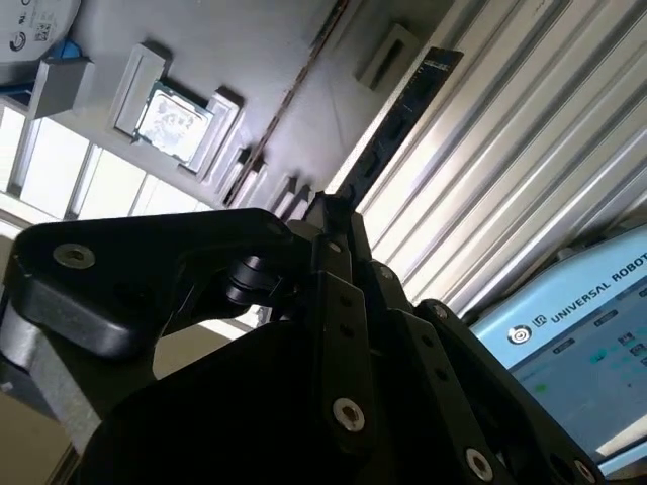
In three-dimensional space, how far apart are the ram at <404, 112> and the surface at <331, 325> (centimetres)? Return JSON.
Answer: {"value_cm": 9.4}
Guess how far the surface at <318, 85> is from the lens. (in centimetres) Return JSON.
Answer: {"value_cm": 23.9}
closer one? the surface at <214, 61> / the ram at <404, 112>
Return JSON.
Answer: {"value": "ram at <404, 112>"}
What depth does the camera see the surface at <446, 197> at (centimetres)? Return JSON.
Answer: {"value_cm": 27.9}
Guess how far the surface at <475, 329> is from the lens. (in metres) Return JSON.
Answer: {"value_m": 0.299}
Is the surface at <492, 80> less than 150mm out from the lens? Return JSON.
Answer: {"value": false}
